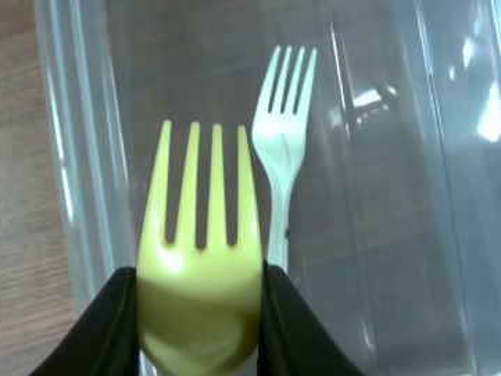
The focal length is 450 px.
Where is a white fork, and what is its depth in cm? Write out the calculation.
Position in the image: (279, 121)
Opposite edges: (259, 154), (302, 159)
Size in the image = √((302 - 259)² + (159 - 154)²) = 43 px
Actual size ≈ 2.2 cm
Distance from the camera = focal length · actual size / size in the image = 450 · 2.2 / 43 = 23.0 cm
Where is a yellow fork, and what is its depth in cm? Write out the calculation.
Position in the image: (196, 282)
Opposite edges: (140, 247), (260, 253)
Size in the image = √((260 - 140)² + (253 - 247)²) = 120 px
Actual size ≈ 2.5 cm
Distance from the camera = focal length · actual size / size in the image = 450 · 2.5 / 120 = 9.4 cm
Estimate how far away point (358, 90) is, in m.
0.229
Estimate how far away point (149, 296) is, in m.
0.090
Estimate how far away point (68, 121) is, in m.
0.214
